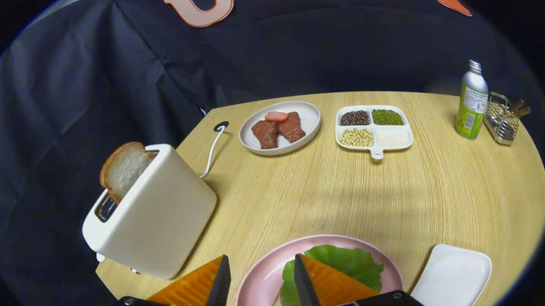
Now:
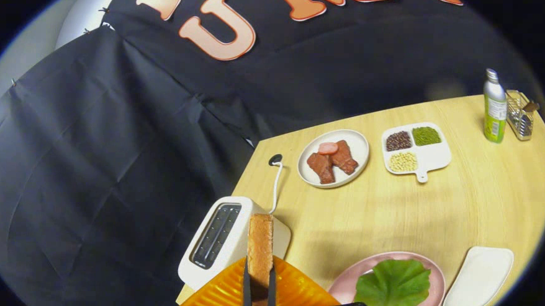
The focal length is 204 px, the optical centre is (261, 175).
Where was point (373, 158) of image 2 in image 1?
[323, 130]
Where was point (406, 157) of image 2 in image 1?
[362, 133]
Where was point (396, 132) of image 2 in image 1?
[355, 111]
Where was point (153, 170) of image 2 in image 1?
[99, 129]
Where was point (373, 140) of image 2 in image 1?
[328, 115]
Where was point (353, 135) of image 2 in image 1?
[307, 107]
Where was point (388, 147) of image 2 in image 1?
[343, 122]
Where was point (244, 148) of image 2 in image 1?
[195, 115]
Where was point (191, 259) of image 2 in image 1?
[97, 212]
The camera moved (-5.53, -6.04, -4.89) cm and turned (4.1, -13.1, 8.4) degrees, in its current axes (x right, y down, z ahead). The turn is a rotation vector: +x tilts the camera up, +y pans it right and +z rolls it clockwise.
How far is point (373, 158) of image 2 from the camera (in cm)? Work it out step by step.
Match in image 1: (323, 130)
Lens distortion: too large to triangulate
Depth ≈ 45.3 cm
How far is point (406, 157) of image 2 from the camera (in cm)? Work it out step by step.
Match in image 1: (362, 133)
Lens distortion: too large to triangulate
Depth ≈ 37.1 cm
